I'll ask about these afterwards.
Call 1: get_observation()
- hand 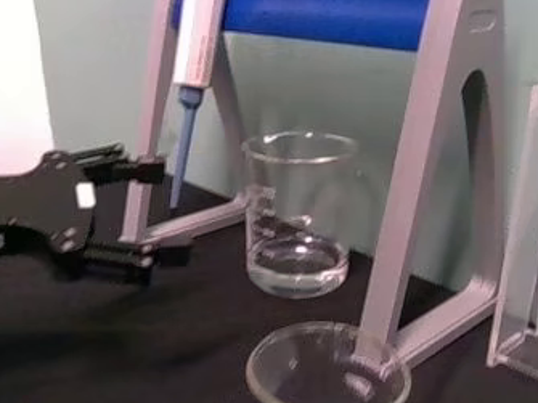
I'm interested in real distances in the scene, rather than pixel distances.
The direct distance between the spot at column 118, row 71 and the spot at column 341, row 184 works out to 19.3 inches.
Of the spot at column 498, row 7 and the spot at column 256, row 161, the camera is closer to the spot at column 498, row 7.
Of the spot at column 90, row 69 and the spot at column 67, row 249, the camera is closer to the spot at column 67, row 249.
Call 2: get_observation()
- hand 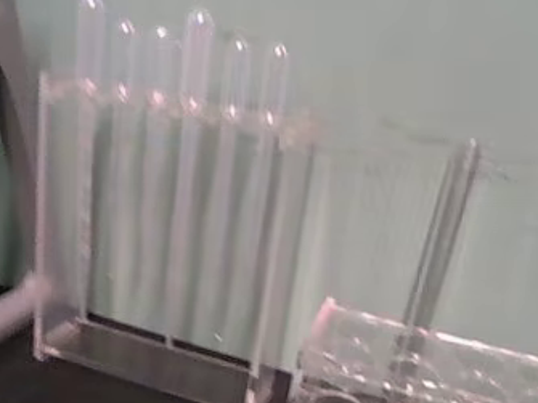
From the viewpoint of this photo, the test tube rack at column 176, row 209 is 17.2 inches away.
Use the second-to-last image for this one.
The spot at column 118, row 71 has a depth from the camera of 34.5 inches.
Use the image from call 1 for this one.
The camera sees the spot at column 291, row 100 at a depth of 25.0 inches.
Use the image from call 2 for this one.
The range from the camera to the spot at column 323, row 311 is 16.0 inches.
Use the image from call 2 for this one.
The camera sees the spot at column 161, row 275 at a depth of 18.1 inches.
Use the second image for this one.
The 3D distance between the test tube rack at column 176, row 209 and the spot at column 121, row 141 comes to 2.3 inches.
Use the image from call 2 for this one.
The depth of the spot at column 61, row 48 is 17.4 inches.
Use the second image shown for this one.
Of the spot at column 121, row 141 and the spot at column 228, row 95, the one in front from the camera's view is the spot at column 228, row 95.
